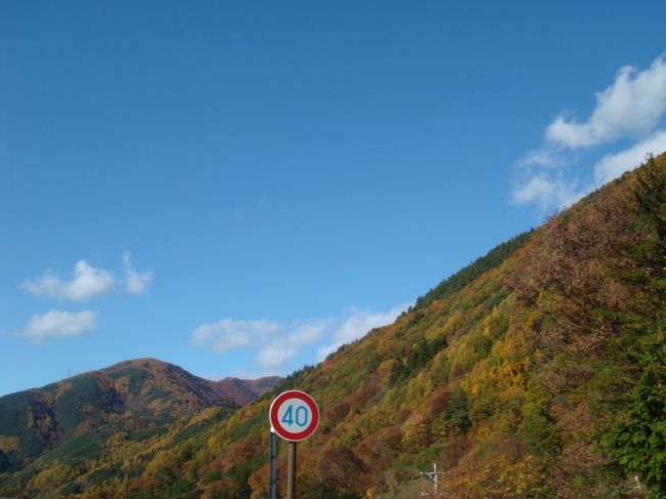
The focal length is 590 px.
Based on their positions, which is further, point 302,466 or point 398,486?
point 302,466

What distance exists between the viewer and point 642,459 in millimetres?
12787

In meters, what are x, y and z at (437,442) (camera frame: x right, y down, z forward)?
(12.11, 22.32, 68.32)

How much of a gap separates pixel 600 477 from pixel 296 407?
55.6ft

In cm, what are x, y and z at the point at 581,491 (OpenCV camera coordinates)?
(956, 932, 2274)

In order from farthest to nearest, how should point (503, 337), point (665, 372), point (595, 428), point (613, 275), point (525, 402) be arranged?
point (503, 337) → point (525, 402) → point (613, 275) → point (595, 428) → point (665, 372)

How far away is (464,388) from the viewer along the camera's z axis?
242ft

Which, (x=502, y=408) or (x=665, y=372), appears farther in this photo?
(x=502, y=408)

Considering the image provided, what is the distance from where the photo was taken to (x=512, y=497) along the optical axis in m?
28.5

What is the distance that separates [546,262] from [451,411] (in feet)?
170

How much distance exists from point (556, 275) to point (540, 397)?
1250 inches

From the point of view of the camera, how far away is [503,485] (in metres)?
29.5

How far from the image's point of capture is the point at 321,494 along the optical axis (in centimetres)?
6750

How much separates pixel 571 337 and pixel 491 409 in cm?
4700

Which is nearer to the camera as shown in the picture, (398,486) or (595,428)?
(595,428)

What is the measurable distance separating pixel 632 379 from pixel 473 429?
52.4m

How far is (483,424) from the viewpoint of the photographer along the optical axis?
6476cm

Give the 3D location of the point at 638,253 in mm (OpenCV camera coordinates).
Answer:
(9768, 131, 18867)

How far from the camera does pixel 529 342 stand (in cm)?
2499

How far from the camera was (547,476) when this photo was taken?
29.0 meters

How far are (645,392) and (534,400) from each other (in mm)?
41494

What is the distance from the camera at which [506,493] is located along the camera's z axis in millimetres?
27319

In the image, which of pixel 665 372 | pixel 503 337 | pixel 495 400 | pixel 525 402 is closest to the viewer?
pixel 665 372
